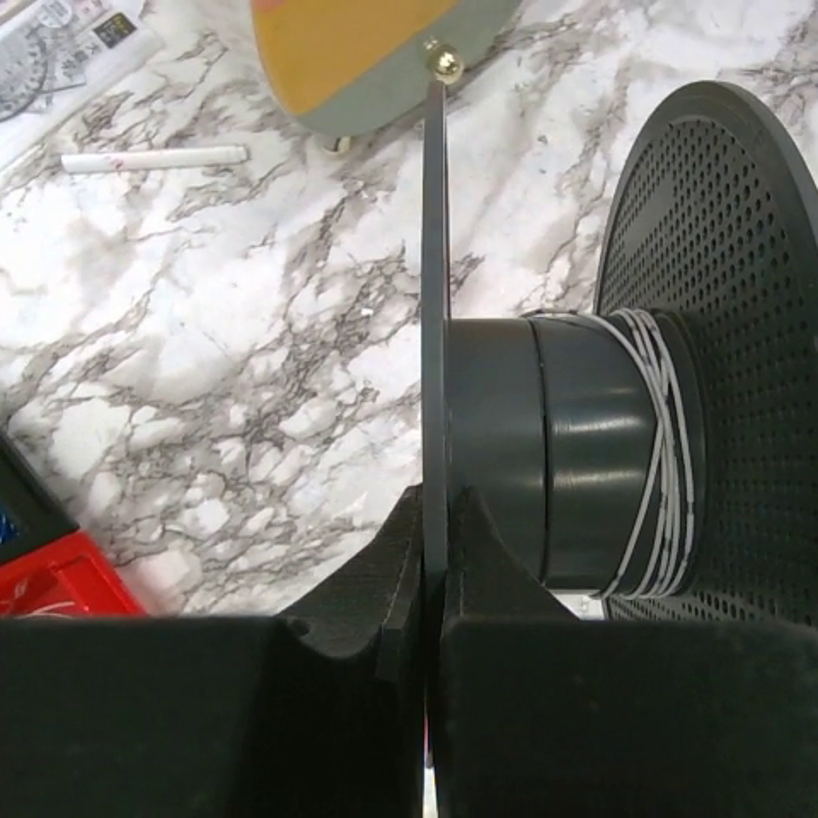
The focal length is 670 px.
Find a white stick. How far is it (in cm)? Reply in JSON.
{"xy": [222, 154], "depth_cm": 47.0}
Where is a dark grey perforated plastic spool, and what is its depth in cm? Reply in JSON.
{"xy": [718, 230], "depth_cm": 15.8}
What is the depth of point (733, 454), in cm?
15.0
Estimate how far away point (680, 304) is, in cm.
17.9
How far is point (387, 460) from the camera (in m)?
0.455
